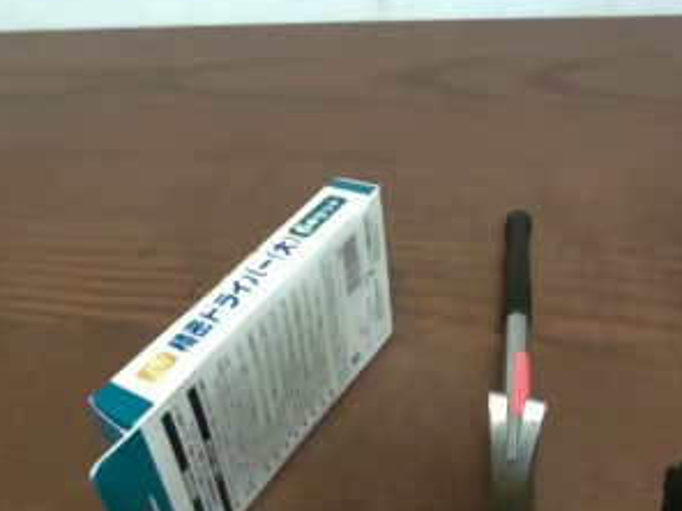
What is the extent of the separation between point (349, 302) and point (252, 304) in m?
0.059

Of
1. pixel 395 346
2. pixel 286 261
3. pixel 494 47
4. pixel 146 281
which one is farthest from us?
pixel 494 47

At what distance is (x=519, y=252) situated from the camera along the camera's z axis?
360 mm

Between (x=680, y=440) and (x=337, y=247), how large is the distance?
0.480 ft

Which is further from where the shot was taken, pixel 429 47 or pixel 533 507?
pixel 429 47

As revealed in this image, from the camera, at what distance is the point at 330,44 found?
0.572m

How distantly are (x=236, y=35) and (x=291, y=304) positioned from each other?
403 millimetres

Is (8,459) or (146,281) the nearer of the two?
(8,459)

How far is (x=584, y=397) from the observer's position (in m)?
0.304

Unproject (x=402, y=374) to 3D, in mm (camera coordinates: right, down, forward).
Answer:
(25, 49, 317)

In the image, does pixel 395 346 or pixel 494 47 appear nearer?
pixel 395 346

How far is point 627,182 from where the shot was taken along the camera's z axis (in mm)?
414

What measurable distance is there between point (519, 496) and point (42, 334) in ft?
0.737

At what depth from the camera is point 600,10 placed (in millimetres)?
581

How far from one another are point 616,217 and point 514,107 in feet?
0.403

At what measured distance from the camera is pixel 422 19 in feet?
1.967

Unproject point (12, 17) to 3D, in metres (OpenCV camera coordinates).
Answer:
(-0.289, -0.210, 0.633)

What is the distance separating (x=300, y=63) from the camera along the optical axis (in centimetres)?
55.0

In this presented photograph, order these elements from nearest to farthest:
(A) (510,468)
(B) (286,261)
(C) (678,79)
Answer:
(A) (510,468) < (B) (286,261) < (C) (678,79)

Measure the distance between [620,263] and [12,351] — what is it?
0.942ft

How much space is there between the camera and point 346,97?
505mm

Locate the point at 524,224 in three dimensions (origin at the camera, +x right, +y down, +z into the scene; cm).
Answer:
(9.0, -1.6, 37.6)

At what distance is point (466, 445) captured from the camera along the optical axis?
288mm
